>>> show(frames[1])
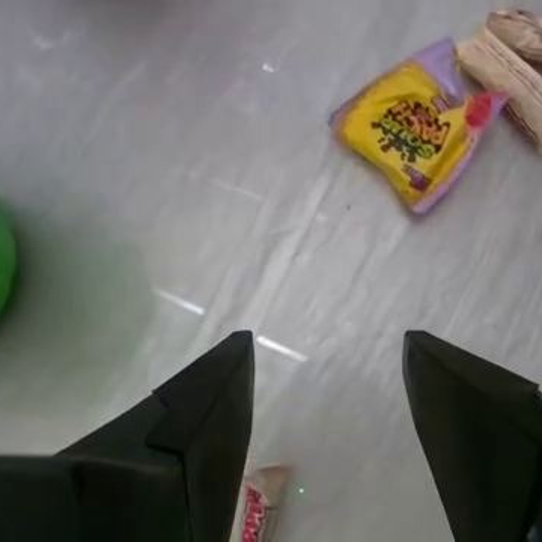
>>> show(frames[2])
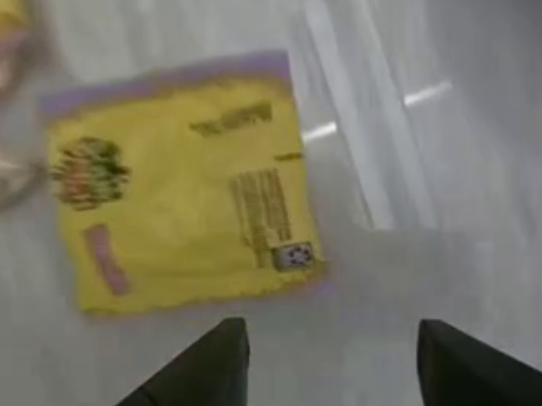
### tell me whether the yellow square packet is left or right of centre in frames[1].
right

